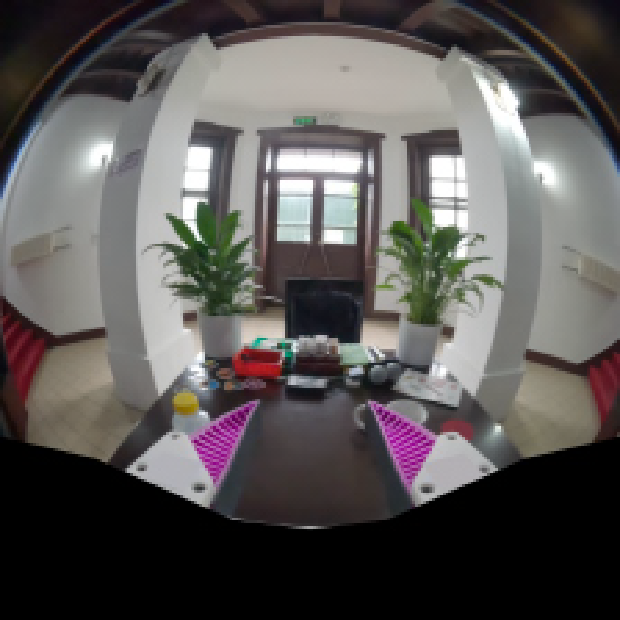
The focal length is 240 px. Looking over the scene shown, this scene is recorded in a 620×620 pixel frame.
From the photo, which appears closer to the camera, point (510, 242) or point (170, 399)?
point (170, 399)

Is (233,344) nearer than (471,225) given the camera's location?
Yes

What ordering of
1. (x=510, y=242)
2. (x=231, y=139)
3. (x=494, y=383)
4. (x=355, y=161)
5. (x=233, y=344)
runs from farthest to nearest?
(x=355, y=161) > (x=231, y=139) > (x=494, y=383) > (x=510, y=242) > (x=233, y=344)

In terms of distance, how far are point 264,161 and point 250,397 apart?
140.25 inches

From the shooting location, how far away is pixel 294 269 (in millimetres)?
3906

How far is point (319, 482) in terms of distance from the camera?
34.8cm

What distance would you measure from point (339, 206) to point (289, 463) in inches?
152.91

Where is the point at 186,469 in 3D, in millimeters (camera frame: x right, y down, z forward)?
(-47, 61, 67)

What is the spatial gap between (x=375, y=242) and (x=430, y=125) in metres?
2.312

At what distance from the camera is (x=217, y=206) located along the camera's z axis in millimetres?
3177

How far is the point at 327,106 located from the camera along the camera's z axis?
2.726 meters

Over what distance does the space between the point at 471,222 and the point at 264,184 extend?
2.981 metres

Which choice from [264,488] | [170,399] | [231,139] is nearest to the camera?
[264,488]

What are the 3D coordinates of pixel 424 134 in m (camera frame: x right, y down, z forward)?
(1.771, -2.723, 2.680)

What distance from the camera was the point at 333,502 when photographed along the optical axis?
30.4 centimetres

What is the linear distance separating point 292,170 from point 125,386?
369.7cm

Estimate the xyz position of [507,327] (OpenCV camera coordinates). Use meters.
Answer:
(1.140, 0.108, 1.045)

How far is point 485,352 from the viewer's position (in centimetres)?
116.8

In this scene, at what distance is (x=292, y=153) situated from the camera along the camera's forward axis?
3377 millimetres

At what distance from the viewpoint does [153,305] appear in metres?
1.249

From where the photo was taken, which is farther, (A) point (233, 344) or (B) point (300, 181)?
(B) point (300, 181)

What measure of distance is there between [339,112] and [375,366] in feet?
13.124

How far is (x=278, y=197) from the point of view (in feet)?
11.781
